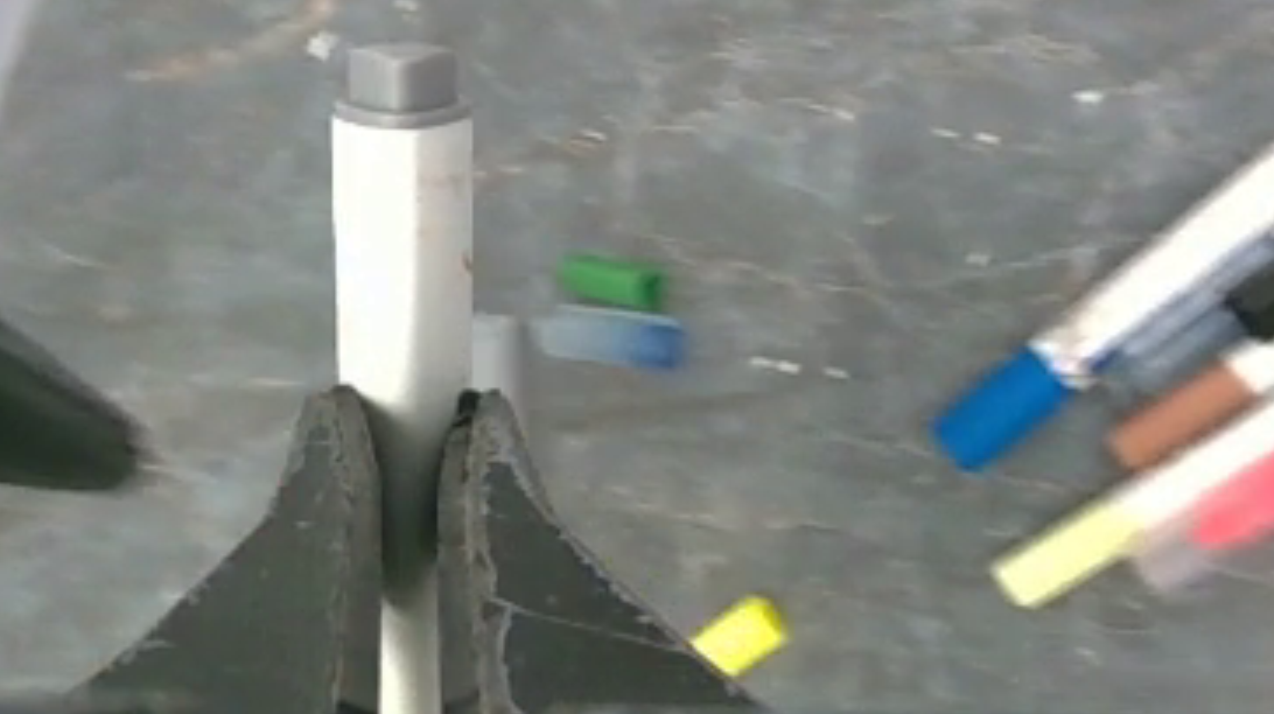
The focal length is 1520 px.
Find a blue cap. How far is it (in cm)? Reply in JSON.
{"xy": [1016, 397], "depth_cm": 34.6}
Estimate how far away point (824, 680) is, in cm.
36.3
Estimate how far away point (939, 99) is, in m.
0.398
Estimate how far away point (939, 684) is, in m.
0.347
